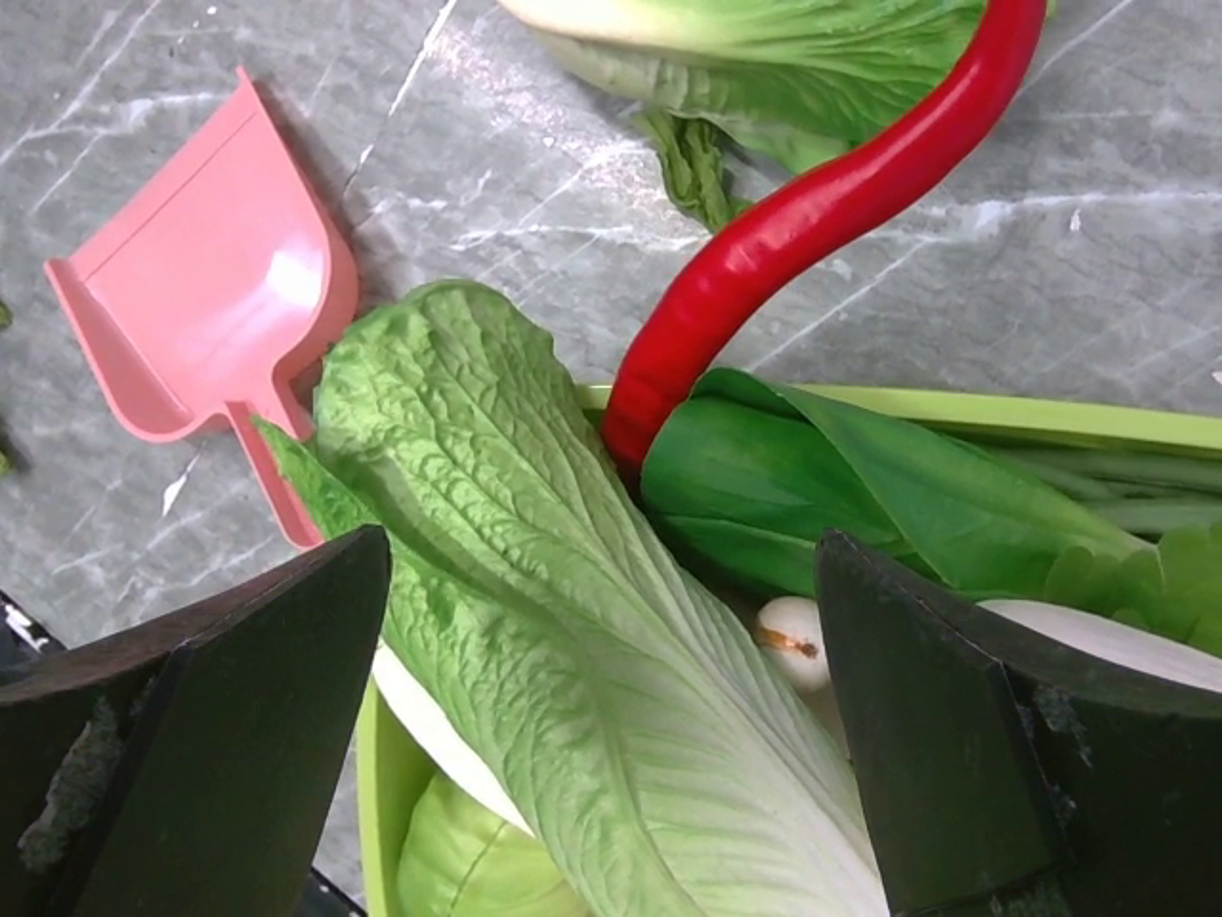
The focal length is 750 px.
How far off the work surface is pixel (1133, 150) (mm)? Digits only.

0

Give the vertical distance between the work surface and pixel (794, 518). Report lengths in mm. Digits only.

103

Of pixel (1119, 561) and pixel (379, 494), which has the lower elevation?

pixel (1119, 561)

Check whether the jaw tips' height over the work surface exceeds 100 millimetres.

yes

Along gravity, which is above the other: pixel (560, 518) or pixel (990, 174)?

pixel (560, 518)

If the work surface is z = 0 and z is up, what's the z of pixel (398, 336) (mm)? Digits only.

137

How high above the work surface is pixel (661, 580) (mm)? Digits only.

132

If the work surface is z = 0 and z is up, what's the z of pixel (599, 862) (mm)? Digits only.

154

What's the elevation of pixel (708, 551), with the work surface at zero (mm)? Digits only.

95

